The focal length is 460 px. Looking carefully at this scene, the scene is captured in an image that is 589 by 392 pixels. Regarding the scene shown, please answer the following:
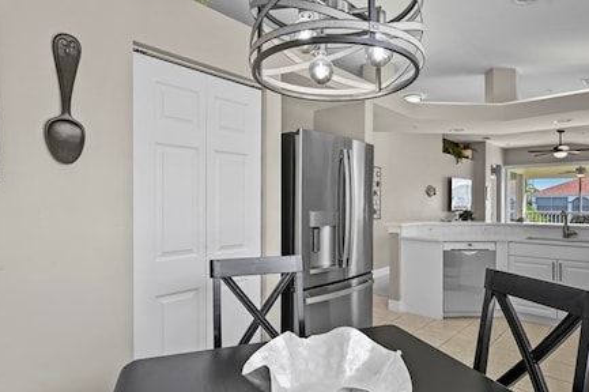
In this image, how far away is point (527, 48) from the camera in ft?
14.0

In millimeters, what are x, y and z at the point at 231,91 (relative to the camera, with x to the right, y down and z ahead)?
(-363, -611, 2752)

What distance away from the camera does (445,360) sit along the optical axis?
147cm

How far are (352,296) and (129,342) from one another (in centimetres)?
179

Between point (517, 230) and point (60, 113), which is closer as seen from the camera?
point (60, 113)

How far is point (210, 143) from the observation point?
2623mm

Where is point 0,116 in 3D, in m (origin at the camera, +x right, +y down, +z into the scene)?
(-1.05, -0.28, 1.72)

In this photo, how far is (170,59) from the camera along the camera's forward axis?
7.88 ft

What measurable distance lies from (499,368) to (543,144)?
26.1 ft

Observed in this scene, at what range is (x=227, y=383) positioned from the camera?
51.7 inches

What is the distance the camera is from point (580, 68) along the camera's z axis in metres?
4.81

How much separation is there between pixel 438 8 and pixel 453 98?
3.34 meters

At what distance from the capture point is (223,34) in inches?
103

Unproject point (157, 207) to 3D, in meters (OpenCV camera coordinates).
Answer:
(-0.68, 0.06, 2.35)

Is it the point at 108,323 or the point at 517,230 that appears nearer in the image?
the point at 108,323

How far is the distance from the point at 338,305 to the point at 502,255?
7.13ft

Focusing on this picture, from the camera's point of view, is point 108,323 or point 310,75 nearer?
point 310,75

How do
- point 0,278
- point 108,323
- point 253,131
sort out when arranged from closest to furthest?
point 0,278 < point 108,323 < point 253,131

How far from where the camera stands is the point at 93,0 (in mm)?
2012

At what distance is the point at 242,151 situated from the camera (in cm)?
283

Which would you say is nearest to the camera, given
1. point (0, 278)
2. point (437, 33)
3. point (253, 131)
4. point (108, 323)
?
point (0, 278)

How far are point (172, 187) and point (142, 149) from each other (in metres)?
0.25

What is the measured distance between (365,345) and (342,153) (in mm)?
2249
